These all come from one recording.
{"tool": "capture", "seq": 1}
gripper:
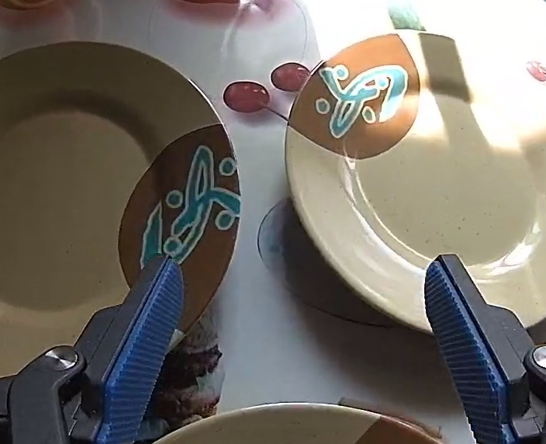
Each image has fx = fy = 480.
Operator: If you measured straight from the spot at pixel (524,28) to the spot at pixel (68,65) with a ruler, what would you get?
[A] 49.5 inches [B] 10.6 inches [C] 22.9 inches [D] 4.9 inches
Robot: B
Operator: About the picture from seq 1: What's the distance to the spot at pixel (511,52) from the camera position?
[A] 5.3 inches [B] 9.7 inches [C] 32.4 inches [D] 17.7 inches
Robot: B
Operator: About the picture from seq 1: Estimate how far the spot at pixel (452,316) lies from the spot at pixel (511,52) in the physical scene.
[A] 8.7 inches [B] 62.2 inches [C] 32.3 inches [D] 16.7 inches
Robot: A
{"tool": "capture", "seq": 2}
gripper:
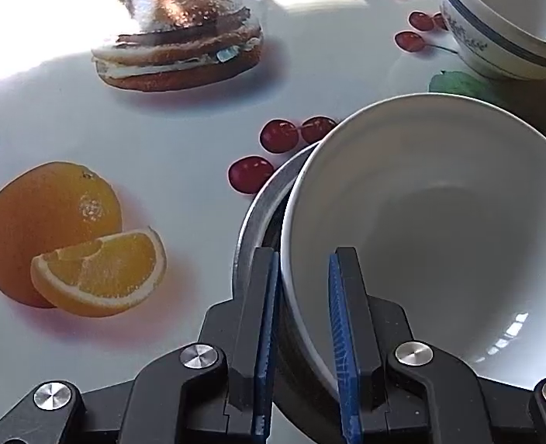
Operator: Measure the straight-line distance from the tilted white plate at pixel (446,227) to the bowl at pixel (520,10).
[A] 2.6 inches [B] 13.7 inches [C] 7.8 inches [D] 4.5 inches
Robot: C
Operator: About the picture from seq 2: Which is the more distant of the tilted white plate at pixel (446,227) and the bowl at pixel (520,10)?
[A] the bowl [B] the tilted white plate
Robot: A
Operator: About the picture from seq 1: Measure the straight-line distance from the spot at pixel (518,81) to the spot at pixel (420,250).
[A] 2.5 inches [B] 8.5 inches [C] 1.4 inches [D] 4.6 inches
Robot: D
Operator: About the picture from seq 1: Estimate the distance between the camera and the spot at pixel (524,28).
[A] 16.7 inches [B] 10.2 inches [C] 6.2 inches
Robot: B
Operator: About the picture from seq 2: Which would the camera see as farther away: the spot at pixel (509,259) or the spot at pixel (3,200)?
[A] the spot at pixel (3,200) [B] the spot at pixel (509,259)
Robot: A
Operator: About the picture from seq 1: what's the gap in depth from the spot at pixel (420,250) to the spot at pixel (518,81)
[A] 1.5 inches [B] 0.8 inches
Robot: A
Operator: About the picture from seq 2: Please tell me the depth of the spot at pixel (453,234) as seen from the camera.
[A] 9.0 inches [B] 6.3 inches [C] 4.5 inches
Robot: B
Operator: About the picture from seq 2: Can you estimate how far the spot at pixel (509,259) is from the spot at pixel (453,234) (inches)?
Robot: 1.0 inches
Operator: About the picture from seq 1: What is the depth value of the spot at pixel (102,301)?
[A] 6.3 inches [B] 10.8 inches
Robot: A
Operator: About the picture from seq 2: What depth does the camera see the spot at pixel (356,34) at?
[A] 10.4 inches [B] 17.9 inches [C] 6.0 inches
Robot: A
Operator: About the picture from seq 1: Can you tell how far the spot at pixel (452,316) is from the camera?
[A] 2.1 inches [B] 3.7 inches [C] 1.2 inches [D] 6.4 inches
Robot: B
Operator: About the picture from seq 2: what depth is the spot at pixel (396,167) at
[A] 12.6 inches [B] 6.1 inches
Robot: B
